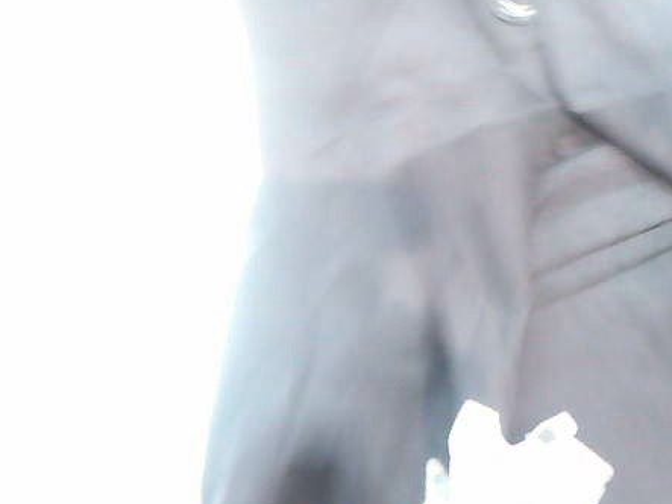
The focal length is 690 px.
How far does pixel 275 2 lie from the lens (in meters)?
0.29

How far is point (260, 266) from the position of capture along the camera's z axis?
0.26 meters

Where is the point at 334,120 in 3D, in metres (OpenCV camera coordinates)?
(-0.001, -0.054, 0.278)

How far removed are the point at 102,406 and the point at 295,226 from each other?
0.297 feet

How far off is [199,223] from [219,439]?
7.8 centimetres

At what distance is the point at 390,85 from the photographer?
284mm

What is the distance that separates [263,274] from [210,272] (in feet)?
0.06

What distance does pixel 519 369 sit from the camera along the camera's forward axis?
0.26m

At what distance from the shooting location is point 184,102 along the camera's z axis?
0.28m

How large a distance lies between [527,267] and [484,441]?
0.225 feet

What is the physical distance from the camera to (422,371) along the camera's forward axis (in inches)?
9.95

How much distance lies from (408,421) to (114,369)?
0.342 ft

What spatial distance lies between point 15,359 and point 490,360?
6.57 inches

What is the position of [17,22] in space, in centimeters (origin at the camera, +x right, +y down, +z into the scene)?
(-12.5, -9.1, 27.5)

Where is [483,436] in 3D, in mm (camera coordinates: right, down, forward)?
(54, 67, 253)

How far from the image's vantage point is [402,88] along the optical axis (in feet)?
0.93

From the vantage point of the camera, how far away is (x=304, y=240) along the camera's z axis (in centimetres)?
26.2

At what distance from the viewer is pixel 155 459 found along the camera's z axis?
0.24m
